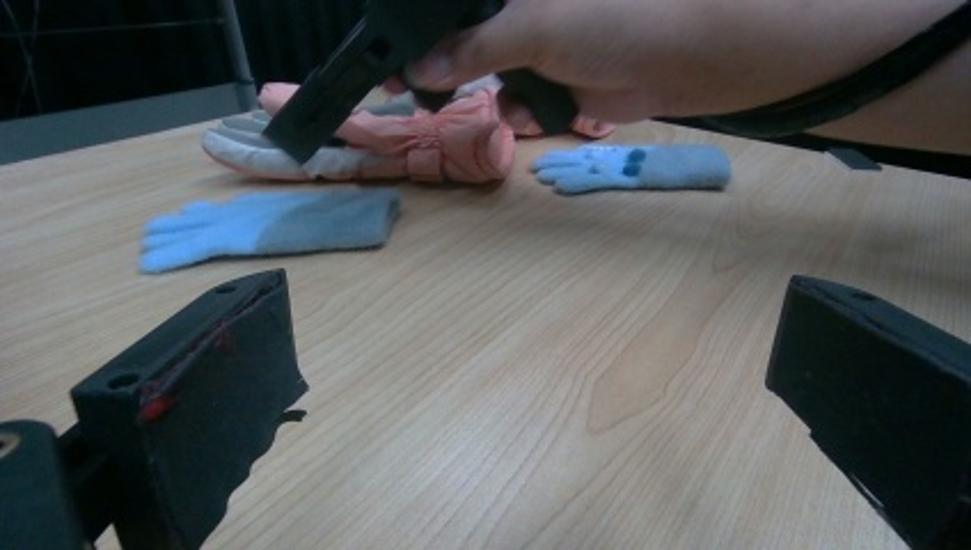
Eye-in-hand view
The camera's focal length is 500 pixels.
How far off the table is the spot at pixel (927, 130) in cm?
7.1 centimetres.
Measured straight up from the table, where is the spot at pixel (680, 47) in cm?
10.2 centimetres.
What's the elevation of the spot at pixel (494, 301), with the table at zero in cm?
0.0 centimetres.
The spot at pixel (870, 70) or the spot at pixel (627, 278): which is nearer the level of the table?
The spot at pixel (627, 278).
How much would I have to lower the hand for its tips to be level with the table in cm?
6.5 centimetres.
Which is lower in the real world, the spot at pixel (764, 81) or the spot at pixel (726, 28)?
The spot at pixel (764, 81).
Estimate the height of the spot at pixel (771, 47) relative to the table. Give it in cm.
10.3 centimetres.
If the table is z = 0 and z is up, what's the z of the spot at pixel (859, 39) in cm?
10.7 centimetres.
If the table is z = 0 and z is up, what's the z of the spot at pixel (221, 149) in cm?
2.7 centimetres.
